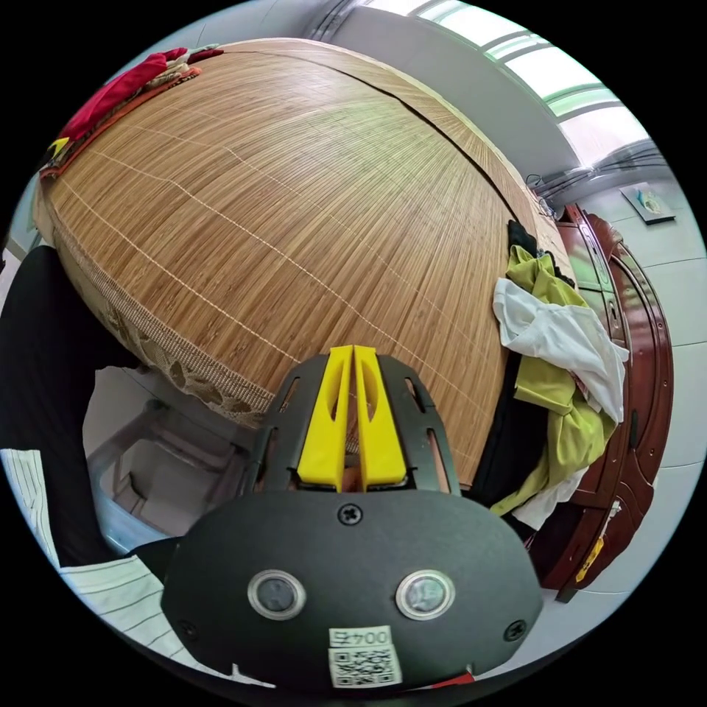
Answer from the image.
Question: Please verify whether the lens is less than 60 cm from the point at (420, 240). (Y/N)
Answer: Y.

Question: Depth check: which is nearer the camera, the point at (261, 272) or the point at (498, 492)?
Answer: point at (261, 272)

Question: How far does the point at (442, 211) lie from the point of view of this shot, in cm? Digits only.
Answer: 29.1

